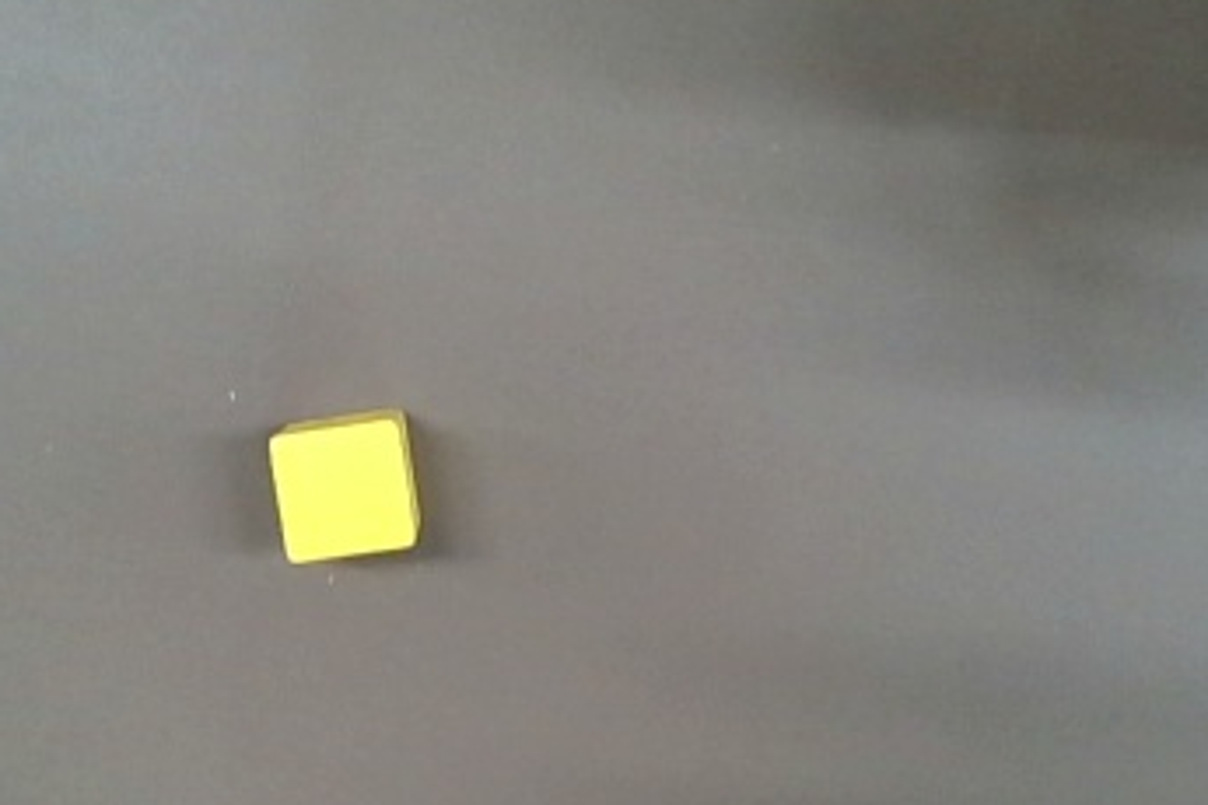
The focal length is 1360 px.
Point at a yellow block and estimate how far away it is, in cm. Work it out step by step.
Location: (348, 505)
Edge pixels: (335, 416), (355, 555)
Size in the image = √((355 - 335)² + (555 - 416)²) = 140 px
True size ≈ 5.3 cm
Depth = focal length · true size / size in the image = 1360 · 5.3 / 140 = 51.5 cm
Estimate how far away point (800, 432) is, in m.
0.55
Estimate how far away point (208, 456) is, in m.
0.56
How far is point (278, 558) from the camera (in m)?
0.56
